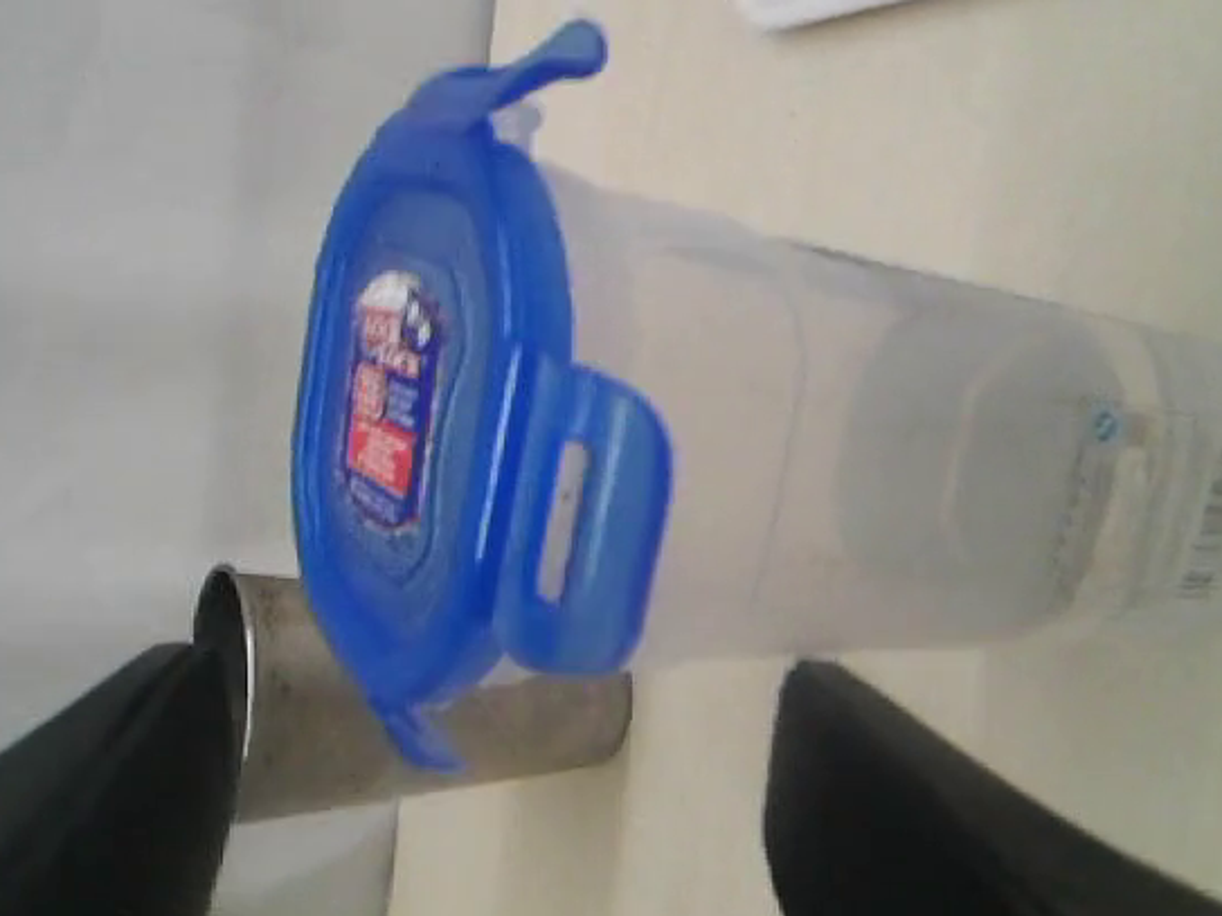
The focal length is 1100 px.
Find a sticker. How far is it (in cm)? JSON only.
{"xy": [399, 320], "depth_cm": 15.7}
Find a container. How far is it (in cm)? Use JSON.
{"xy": [613, 428], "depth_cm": 12.6}
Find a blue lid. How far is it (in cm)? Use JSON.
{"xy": [444, 406], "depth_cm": 14.1}
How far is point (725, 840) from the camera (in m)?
0.360
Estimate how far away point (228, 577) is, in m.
0.370
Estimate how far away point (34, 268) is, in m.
0.489
